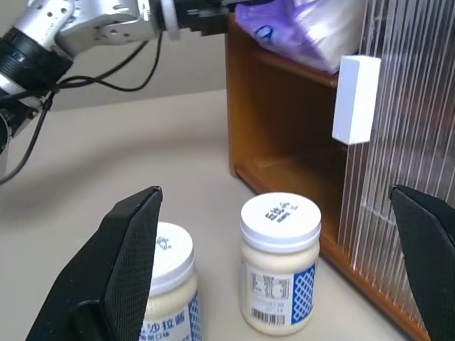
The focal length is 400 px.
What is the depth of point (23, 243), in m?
0.351
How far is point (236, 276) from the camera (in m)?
0.316
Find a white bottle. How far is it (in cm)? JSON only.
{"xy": [280, 222], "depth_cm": 23.9}
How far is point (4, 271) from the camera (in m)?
0.318
